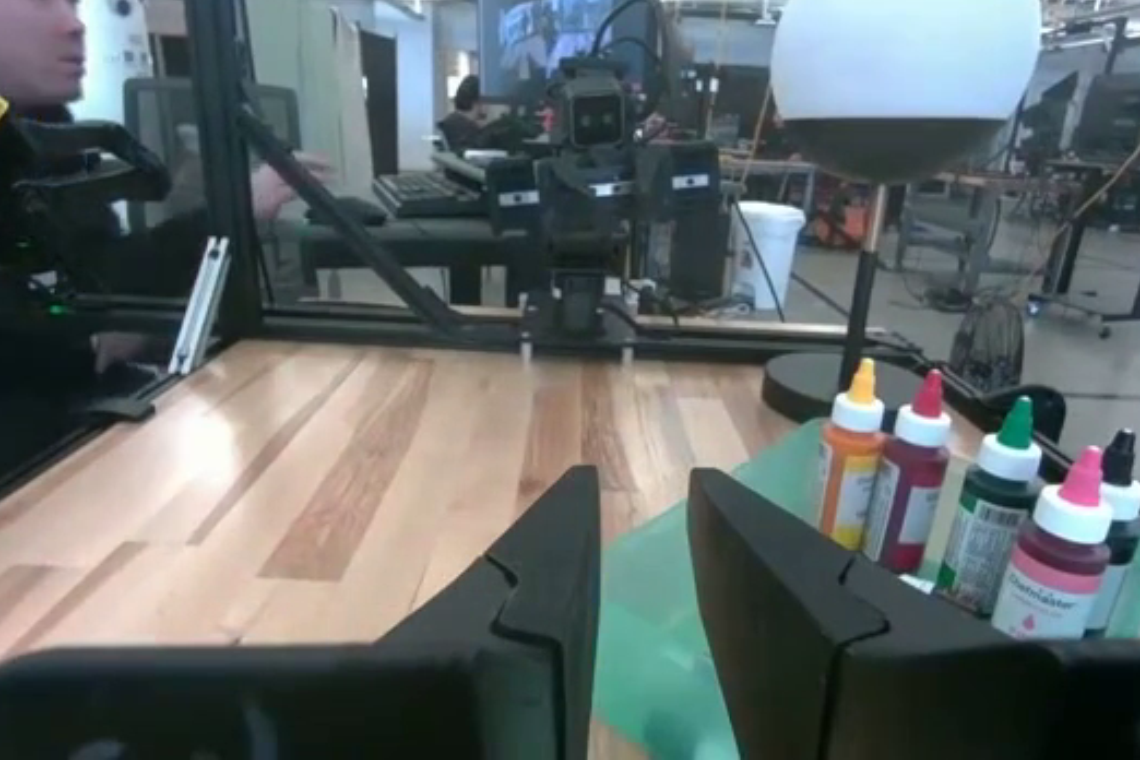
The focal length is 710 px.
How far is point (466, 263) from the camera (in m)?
1.095
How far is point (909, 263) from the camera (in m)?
4.891
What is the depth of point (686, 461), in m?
0.541
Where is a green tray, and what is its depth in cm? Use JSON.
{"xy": [658, 704], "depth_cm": 27.6}
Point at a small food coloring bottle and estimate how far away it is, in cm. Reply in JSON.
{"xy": [852, 440], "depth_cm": 40.5}
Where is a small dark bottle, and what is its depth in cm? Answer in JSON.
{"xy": [1125, 490], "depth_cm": 31.8}
